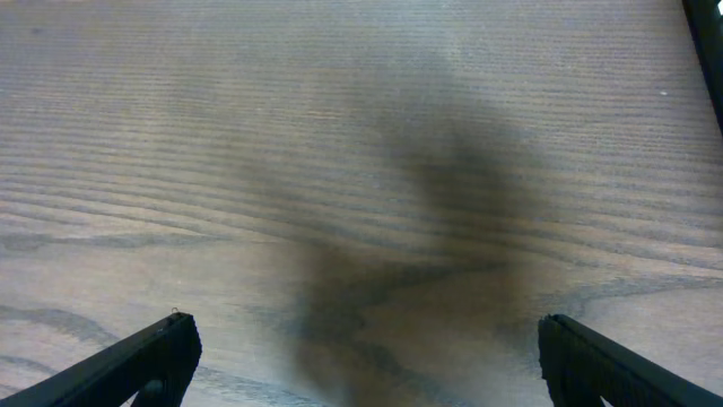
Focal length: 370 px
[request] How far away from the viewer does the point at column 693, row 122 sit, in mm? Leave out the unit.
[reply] 187
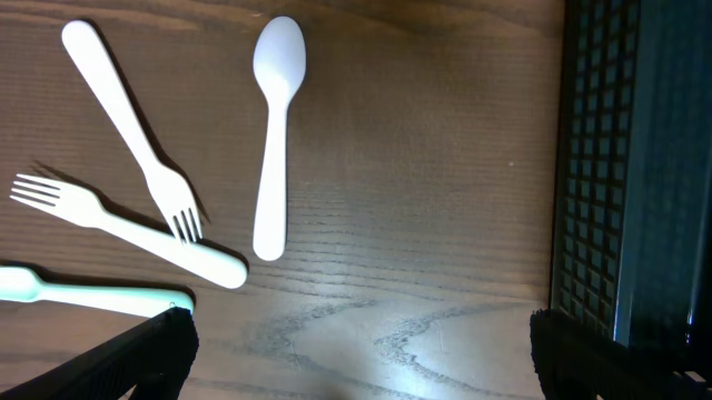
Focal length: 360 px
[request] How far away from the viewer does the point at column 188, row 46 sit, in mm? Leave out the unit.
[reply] 235
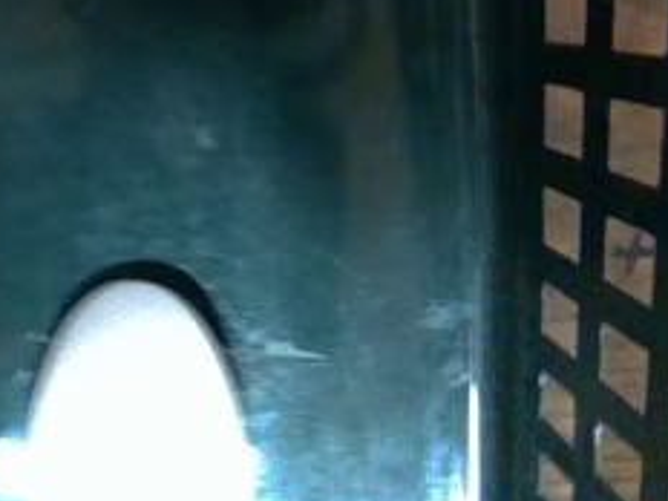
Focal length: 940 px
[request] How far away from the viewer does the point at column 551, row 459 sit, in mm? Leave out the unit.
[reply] 140
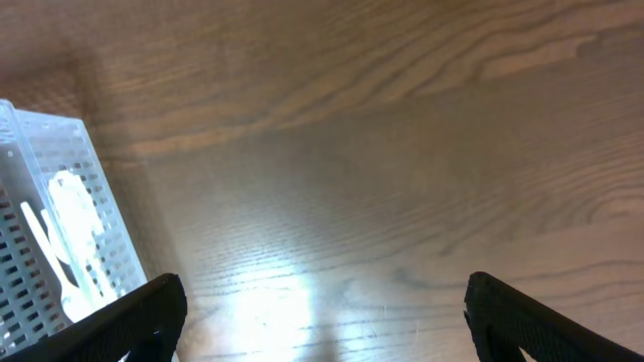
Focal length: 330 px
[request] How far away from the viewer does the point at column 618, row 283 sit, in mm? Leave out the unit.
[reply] 364
